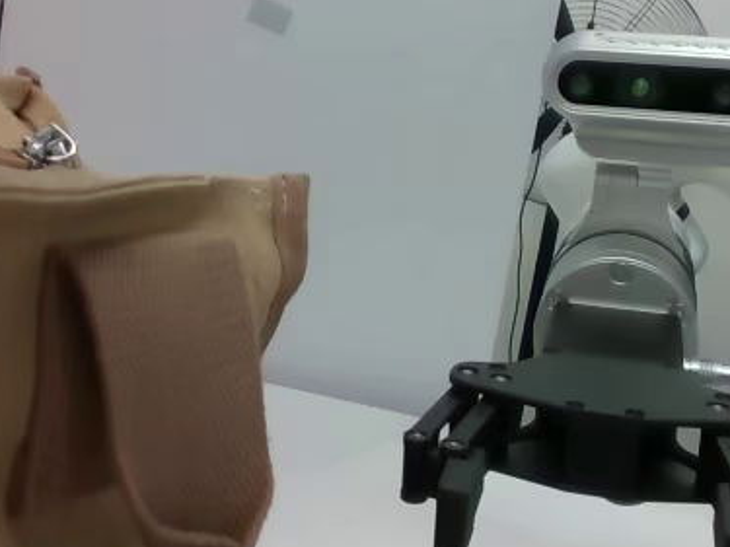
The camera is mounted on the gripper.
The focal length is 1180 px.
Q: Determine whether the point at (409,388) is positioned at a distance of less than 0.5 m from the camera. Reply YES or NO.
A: NO
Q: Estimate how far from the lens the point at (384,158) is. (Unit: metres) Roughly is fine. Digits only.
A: 0.94
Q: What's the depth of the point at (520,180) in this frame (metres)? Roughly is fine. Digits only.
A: 0.93
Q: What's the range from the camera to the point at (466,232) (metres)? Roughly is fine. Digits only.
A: 0.95
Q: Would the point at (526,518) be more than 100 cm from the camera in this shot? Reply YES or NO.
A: NO
